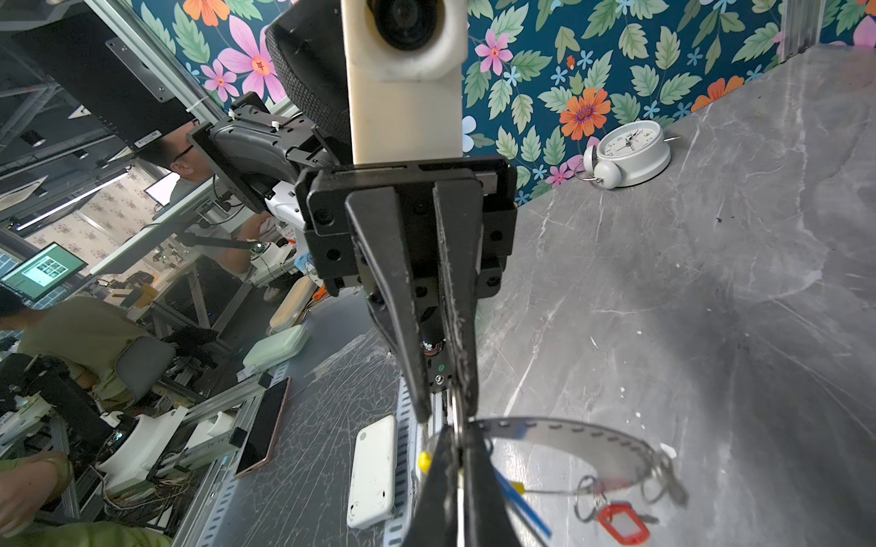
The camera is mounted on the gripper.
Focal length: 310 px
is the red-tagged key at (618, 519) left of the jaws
no

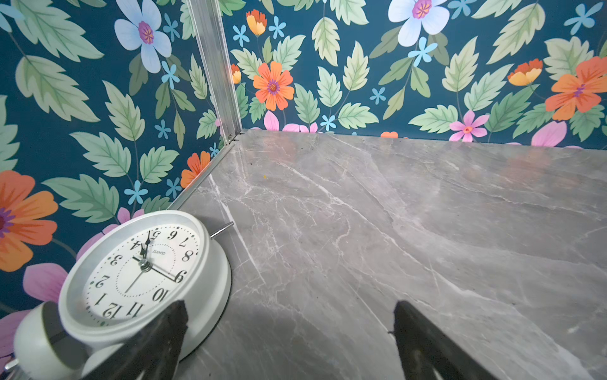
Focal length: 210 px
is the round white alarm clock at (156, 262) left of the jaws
yes

